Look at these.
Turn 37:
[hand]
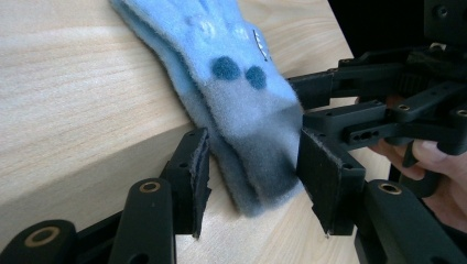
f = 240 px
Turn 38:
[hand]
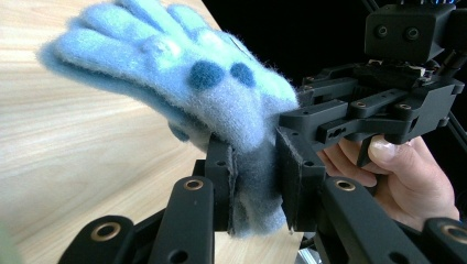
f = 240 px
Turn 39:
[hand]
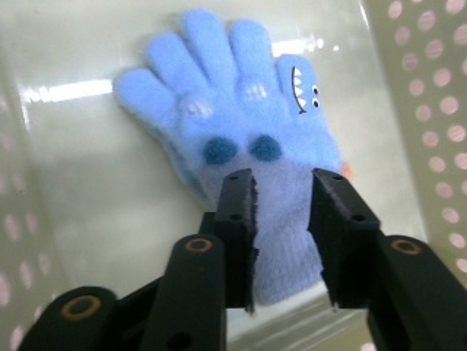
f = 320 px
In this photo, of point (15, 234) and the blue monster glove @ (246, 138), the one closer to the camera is point (15, 234).
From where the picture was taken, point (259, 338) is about 6.4 inches away.
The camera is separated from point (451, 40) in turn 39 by 5.8 inches.
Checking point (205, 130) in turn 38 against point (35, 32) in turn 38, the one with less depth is point (205, 130) in turn 38.
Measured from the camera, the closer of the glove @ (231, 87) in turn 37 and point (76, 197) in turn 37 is point (76, 197) in turn 37.
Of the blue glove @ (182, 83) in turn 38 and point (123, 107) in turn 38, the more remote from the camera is point (123, 107) in turn 38.
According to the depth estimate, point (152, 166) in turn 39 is 6.1 inches from the camera.
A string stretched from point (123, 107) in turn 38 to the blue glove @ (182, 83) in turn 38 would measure 8.1 inches.
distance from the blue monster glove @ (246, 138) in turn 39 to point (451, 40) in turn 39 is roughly 4.5 inches
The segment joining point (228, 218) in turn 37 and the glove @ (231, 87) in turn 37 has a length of 2.4 inches.
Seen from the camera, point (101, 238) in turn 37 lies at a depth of 2.4 inches.
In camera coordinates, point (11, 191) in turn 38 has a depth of 6.3 inches.
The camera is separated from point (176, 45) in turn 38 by 3.4 inches.
